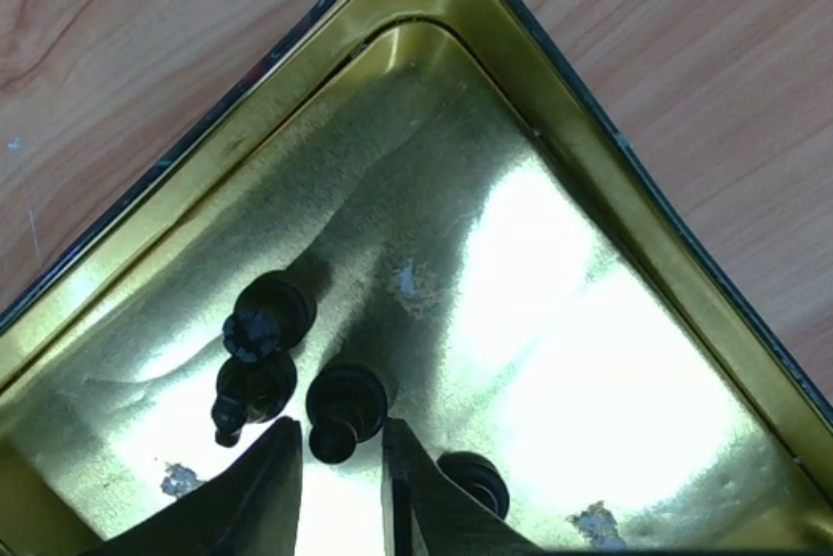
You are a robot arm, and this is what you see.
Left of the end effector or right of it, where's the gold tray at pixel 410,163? Right.
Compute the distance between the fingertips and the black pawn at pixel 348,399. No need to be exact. About 1 cm.
